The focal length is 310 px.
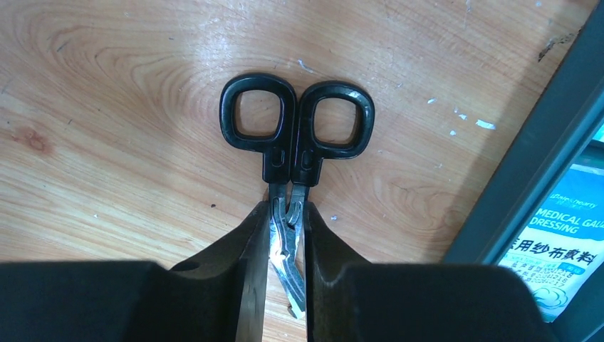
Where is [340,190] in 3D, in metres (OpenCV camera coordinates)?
(0.019, 0.010, 0.145)

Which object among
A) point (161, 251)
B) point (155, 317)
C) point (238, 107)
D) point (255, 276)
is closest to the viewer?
point (155, 317)

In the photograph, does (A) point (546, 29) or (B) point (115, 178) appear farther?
(B) point (115, 178)

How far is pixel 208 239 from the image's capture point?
163mm

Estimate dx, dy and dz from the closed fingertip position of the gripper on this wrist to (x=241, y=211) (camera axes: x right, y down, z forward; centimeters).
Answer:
(-2.3, 0.2, 0.5)

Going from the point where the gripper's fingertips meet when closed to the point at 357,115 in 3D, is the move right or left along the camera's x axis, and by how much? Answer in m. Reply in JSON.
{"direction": "right", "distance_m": 0.030}

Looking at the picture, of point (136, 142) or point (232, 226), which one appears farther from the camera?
point (232, 226)

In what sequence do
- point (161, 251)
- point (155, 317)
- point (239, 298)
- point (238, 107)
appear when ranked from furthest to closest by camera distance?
point (161, 251) → point (238, 107) → point (239, 298) → point (155, 317)

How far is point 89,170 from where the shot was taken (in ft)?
0.473

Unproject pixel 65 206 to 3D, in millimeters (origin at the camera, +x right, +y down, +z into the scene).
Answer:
(-120, 19, 155)

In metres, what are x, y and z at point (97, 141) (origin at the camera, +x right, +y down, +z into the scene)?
(-0.091, -0.012, 0.136)

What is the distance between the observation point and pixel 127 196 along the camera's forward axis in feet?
0.494

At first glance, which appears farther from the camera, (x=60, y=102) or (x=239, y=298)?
(x=60, y=102)

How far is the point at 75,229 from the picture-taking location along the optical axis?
0.533ft

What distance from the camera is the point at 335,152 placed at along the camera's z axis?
0.132 m

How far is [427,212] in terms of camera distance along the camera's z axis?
0.150 metres

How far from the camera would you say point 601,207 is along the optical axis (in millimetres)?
129

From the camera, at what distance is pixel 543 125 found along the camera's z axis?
11.3 cm

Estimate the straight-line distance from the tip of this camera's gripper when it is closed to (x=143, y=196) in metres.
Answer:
0.071

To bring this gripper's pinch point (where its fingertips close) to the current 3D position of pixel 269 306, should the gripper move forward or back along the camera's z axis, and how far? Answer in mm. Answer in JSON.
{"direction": "forward", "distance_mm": 39}

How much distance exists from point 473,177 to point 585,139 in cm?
4.6

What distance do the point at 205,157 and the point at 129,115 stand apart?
3.6 centimetres

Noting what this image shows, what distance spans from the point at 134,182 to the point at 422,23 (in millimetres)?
142

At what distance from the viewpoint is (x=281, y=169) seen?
135mm

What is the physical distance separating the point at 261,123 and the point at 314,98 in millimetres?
25

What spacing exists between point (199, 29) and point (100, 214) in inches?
4.30

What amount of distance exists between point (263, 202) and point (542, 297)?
0.511 feet
